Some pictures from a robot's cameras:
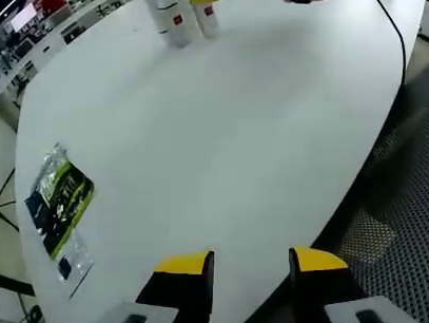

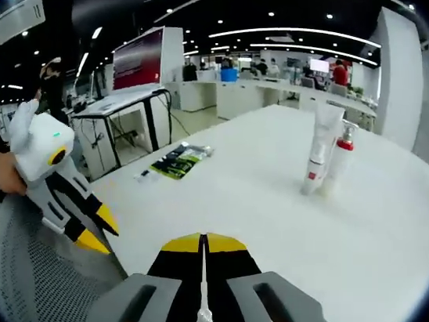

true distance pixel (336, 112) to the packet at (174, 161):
15.7 inches
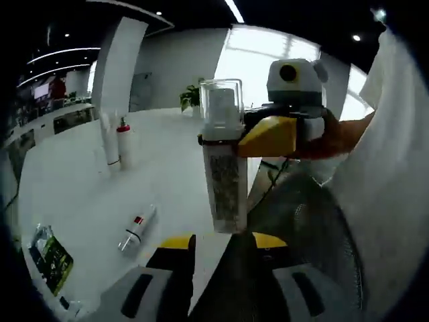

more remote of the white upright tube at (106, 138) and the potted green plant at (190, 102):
the potted green plant
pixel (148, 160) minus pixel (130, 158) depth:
2.5 inches
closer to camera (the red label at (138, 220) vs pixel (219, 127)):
pixel (219, 127)
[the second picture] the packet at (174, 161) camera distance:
17.3 inches
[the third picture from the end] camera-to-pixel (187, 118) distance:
9.7 inches
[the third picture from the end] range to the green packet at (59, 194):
9.6 inches
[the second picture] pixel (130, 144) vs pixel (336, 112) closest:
pixel (336, 112)
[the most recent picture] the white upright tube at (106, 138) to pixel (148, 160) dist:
7.1 inches
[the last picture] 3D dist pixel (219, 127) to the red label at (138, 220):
8.8 inches
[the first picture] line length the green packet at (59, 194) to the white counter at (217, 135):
8.9 inches
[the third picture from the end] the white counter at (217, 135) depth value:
8.7 inches
